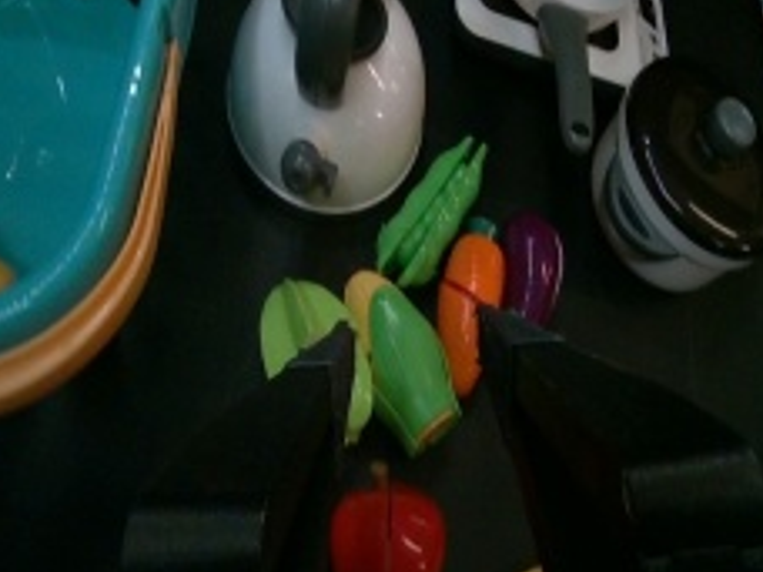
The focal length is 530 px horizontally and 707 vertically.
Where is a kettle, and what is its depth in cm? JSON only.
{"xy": [326, 88], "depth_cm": 25.0}
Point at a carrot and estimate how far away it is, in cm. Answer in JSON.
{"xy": [473, 272], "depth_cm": 28.9}
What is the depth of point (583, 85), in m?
0.312
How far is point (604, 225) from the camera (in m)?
0.343
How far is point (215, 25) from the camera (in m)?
0.335
